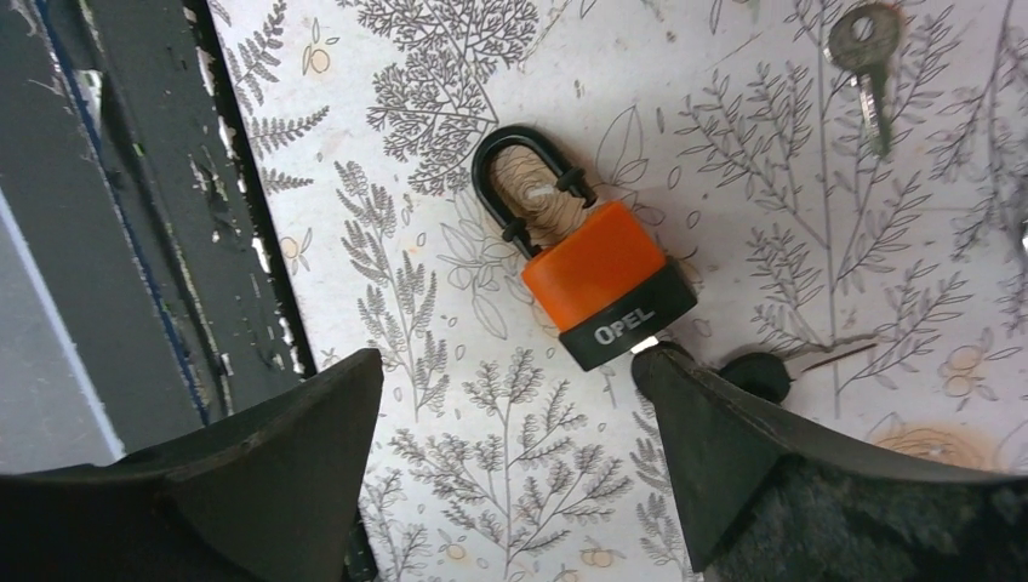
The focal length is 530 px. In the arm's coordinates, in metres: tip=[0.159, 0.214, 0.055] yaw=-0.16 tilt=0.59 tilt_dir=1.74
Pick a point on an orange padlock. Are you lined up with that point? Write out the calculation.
Orange padlock: at (611, 290)
Going straight down, the gripper lands at: (546, 302)
Offset right in the image ≈ 0.024 m
Offset up in the image ≈ 0.014 m
Image right, in the arm's axes = (cos(yaw), sin(yaw)) = (cos(-0.16), sin(-0.16)) = (0.987, -0.159)
Image up, in the arm's axes = (-sin(yaw), cos(yaw)) = (0.159, 0.987)
Move = offset right × image right + offset up × image up = 0.024 × (0.987, -0.159) + 0.014 × (0.159, 0.987) = (0.026, 0.010) m
New position = tip + move = (0.159, 0.214) + (0.026, 0.010) = (0.185, 0.224) m
Distance to move = √(0.026² + 0.010²) = 0.028 m
Lined up (within 0.02 m)? 0.028 ≥ 0.02, so no
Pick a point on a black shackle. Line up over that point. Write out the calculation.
Black shackle: at (508, 136)
Going straight down, the gripper lands at: (546, 302)
Offset right in the image ≈ -0.014 m
Offset up in the image ≈ 0.061 m
Image right, in the arm's axes = (cos(yaw), sin(yaw)) = (cos(-0.16), sin(-0.16)) = (0.987, -0.159)
Image up, in the arm's axes = (-sin(yaw), cos(yaw)) = (0.159, 0.987)
Move = offset right × image right + offset up × image up = -0.014 × (0.987, -0.159) + 0.061 × (0.159, 0.987) = (-0.004, 0.062) m
New position = tip + move = (0.159, 0.214) + (-0.004, 0.062) = (0.155, 0.276) m
Distance to move = √((-0.004)² + 0.062²) = 0.062 m
Lined up already (within 0.02 m)? 0.062 ≥ 0.02, so no
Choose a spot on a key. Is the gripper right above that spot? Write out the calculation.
Key: at (866, 33)
Going straight down, the gripper lands at: (546, 302)
Offset right in the image ≈ 0.092 m
Offset up in the image ≈ 0.089 m
Image right, in the arm's axes = (cos(yaw), sin(yaw)) = (cos(-0.16), sin(-0.16)) = (0.987, -0.159)
Image up, in the arm's axes = (-sin(yaw), cos(yaw)) = (0.159, 0.987)
Move = offset right × image right + offset up × image up = 0.092 × (0.987, -0.159) + 0.089 × (0.159, 0.987) = (0.105, 0.073) m
New position = tip + move = (0.159, 0.214) + (0.105, 0.073) = (0.264, 0.287) m
Distance to move = √(0.105² + 0.073²) = 0.128 m
Lined up (within 0.02 m)? 0.128 ≥ 0.02, so no
